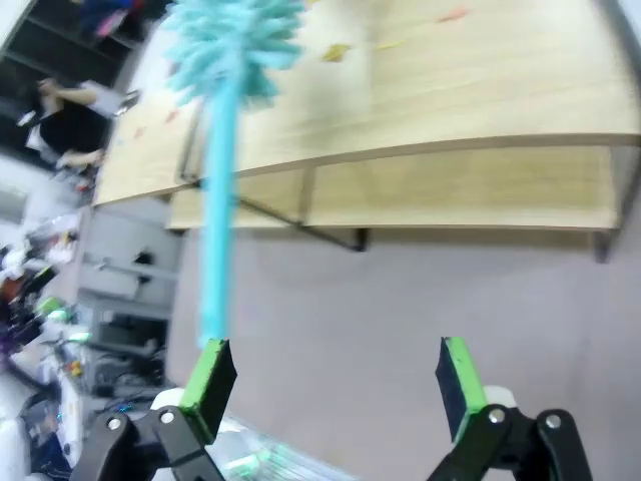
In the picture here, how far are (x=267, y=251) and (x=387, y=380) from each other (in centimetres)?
38.0

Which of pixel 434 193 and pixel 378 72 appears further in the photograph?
pixel 434 193

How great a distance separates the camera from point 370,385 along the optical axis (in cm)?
57.1

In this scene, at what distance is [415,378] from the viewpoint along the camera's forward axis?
52.6 cm

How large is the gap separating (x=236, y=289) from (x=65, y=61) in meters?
3.860

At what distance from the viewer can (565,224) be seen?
0.301 metres

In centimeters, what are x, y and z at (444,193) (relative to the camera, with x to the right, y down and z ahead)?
(14.1, -6.0, 39.2)

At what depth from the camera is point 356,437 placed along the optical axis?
562mm

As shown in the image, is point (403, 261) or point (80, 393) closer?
point (403, 261)

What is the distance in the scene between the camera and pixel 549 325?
42.2cm

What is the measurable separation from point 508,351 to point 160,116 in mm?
618

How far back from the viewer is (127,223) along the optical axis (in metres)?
3.647

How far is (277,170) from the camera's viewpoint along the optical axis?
1.020ft

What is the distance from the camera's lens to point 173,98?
48.0 centimetres

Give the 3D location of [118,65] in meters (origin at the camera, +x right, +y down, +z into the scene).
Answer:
(-2.238, -2.013, 3.246)

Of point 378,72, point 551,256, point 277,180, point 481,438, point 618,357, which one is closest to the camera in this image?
point 481,438

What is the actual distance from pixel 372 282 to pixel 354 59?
16.01 inches

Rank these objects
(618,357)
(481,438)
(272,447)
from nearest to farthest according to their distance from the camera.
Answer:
1. (481,438)
2. (618,357)
3. (272,447)

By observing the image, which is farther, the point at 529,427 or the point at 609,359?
the point at 609,359

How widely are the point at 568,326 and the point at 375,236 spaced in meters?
0.353

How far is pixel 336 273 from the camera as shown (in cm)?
66.2

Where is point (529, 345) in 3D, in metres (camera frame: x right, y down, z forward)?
(0.291, 0.137, 0.433)

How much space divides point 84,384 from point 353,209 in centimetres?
209.3
